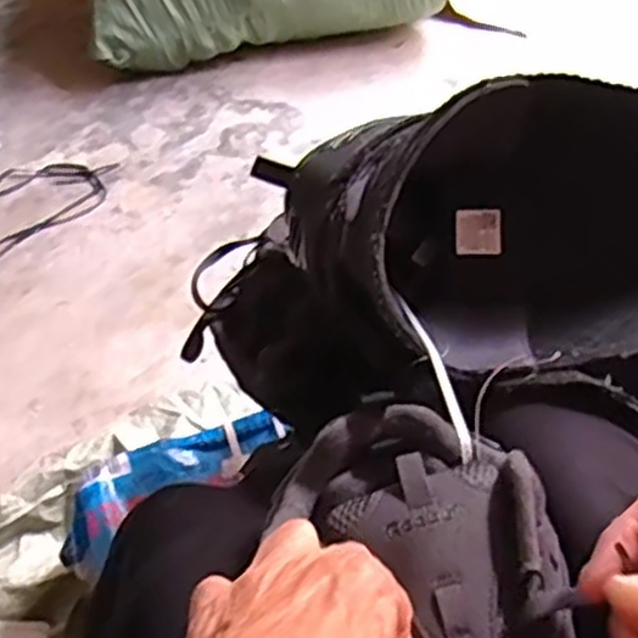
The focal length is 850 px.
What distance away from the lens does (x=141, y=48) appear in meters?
1.623

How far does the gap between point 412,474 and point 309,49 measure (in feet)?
4.911

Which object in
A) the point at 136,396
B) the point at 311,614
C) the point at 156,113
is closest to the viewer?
the point at 311,614

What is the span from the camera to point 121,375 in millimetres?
1140

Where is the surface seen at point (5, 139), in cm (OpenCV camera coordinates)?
(-58.4, -33.4, 156.7)

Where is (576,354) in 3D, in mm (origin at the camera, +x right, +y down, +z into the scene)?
(136, 19, 454)

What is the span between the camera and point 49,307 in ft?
4.134

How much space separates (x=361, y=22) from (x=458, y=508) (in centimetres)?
142.8

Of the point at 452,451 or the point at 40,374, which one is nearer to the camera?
the point at 452,451

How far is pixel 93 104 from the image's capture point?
1.638 meters

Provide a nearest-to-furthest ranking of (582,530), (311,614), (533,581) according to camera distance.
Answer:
(311,614) → (533,581) → (582,530)

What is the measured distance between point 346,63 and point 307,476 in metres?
1.435

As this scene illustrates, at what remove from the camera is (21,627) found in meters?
0.832

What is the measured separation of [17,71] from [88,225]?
578mm

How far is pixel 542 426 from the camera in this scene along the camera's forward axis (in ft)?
1.418

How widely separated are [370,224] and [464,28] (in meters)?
1.443

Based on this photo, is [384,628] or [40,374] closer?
[384,628]

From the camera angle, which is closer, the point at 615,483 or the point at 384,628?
the point at 384,628

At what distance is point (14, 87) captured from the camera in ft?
5.576

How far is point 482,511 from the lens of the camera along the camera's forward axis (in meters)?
0.361

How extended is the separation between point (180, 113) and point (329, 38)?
1.203ft

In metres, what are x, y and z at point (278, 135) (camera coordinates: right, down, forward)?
(-0.073, -0.328, 1.514)

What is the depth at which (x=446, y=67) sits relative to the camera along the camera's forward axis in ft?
5.583
